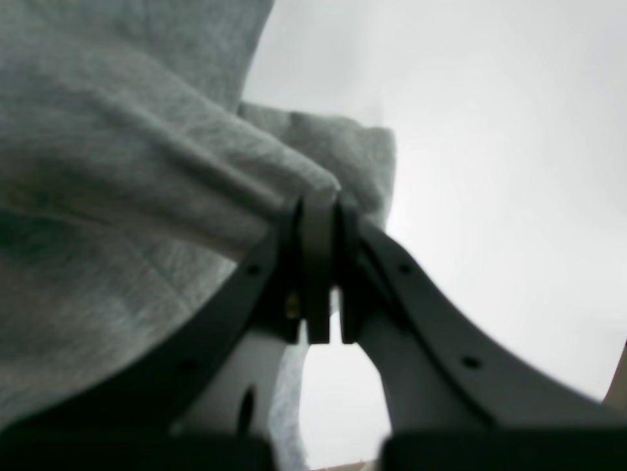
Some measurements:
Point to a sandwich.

Not found.

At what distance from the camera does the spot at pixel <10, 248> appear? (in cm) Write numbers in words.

Fourteen centimetres.

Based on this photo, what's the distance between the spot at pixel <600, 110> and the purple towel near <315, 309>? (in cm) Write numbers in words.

Not found.

